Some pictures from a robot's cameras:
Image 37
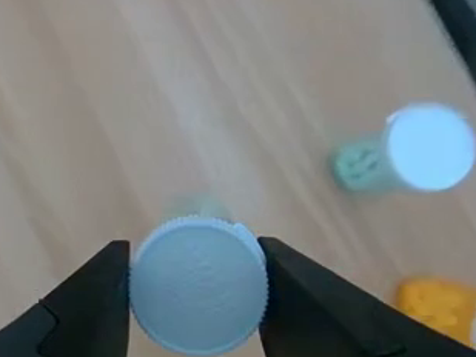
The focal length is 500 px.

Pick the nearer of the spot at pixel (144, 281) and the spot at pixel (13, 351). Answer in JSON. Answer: {"answer": "spot at pixel (13, 351)"}
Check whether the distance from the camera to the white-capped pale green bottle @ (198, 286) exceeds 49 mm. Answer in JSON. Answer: {"answer": true}
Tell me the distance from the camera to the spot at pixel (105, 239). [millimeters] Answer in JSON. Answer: {"answer_mm": 205}
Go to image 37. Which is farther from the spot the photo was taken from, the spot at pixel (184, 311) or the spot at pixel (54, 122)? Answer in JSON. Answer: {"answer": "spot at pixel (54, 122)"}
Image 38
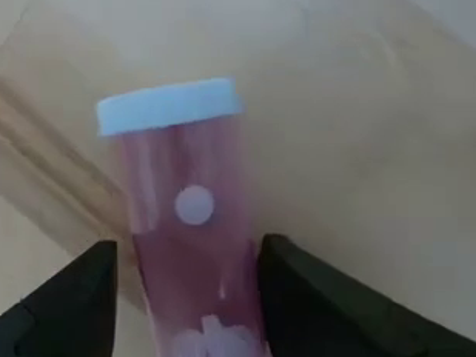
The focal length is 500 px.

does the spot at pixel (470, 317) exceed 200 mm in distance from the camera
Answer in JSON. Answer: {"answer": false}
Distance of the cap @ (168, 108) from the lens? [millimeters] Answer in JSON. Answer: {"answer_mm": 90}
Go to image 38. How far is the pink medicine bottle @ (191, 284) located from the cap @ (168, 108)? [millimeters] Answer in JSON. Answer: {"answer_mm": 34}
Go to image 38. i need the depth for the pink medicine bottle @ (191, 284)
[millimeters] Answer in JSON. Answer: {"answer_mm": 96}
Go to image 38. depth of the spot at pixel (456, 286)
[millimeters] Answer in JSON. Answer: {"answer_mm": 107}
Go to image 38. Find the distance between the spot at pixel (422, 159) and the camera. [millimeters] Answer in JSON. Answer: {"answer_mm": 104}
